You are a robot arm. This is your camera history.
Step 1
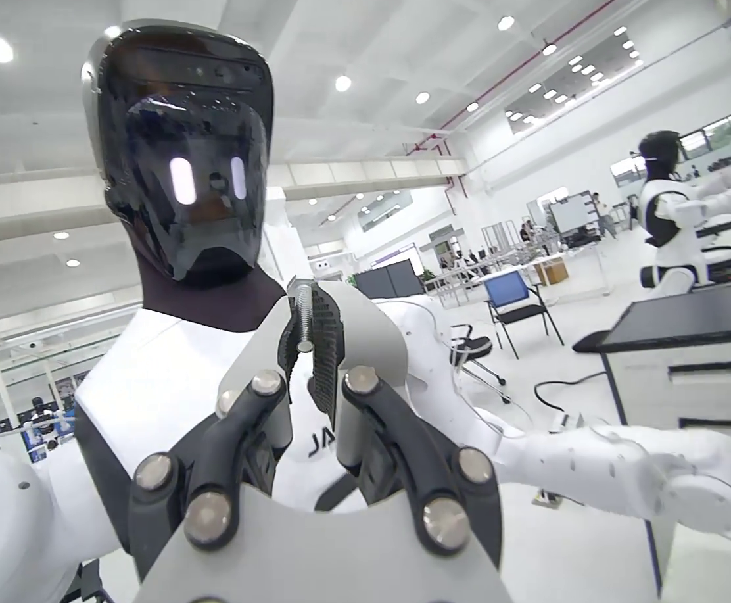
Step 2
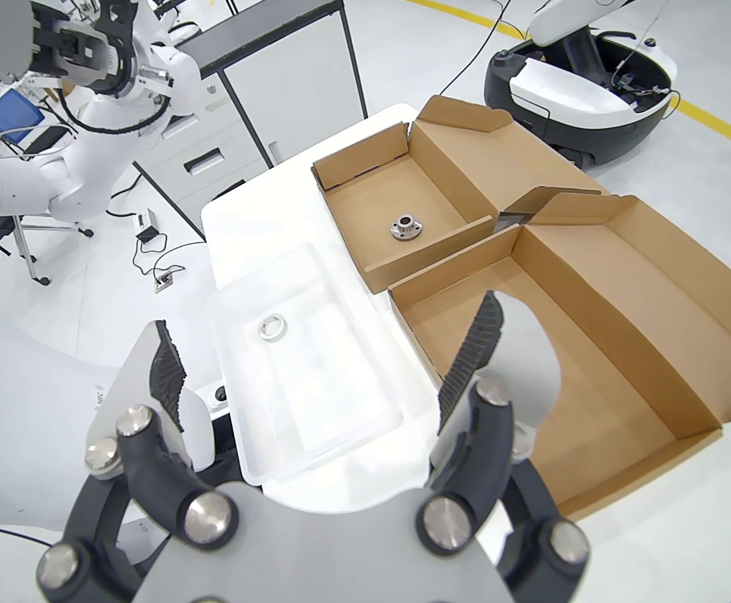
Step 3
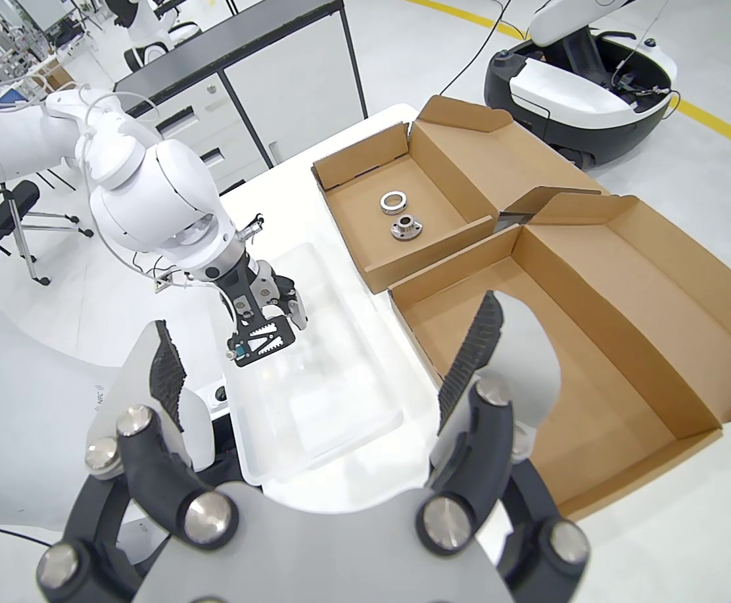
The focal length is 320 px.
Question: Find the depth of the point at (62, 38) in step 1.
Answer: The camera sees the point at (62, 38) in step 1 at a depth of 2.62 m.

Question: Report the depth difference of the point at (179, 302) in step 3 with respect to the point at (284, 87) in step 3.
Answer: The extra depth of the point at (179, 302) in step 3 over the point at (284, 87) in step 3 is 0.73 m.

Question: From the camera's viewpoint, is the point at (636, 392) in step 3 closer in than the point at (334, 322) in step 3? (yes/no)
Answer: Yes.

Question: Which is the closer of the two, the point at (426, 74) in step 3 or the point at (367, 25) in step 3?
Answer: Out of the point at (426, 74) in step 3 and the point at (367, 25) in step 3, closest to the camera is the point at (426, 74) in step 3.

